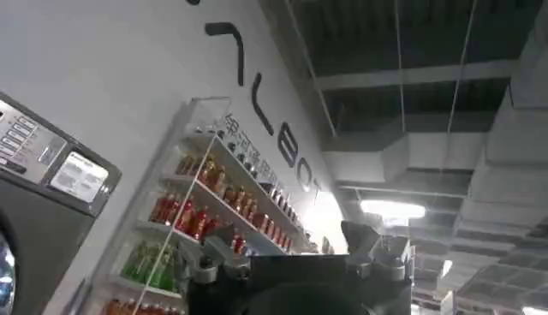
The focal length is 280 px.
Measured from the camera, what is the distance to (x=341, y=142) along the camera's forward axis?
5058 mm

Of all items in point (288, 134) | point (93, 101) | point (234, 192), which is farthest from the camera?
point (288, 134)

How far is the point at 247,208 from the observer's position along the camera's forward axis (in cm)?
245.3

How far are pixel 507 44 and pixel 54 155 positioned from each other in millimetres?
4065

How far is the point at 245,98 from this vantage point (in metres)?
2.871

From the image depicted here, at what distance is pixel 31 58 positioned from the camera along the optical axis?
1307mm

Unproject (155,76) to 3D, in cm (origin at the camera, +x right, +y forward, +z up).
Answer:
(-82.4, 190.8, 58.5)

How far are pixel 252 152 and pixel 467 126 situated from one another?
10.622 feet

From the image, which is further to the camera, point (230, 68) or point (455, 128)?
point (455, 128)

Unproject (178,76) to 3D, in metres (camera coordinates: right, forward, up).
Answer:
(-0.728, 2.083, 0.637)

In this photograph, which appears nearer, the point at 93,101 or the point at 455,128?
the point at 93,101

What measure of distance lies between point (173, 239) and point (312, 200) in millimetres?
3266

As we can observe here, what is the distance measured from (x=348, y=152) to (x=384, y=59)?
1650 millimetres

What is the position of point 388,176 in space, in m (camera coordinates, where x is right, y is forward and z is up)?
(2.029, 5.174, -0.247)

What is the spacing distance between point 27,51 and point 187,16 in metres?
1.129

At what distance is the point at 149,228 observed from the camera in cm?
168.4

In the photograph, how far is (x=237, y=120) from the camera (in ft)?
9.066

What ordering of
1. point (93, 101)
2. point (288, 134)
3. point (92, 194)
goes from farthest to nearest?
point (288, 134) → point (93, 101) → point (92, 194)

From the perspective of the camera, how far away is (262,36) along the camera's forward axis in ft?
10.202

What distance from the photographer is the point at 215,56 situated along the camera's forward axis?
243.0 cm

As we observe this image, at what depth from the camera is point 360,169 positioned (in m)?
5.171

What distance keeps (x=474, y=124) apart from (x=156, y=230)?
4.384 m

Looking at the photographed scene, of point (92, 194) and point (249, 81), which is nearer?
point (92, 194)
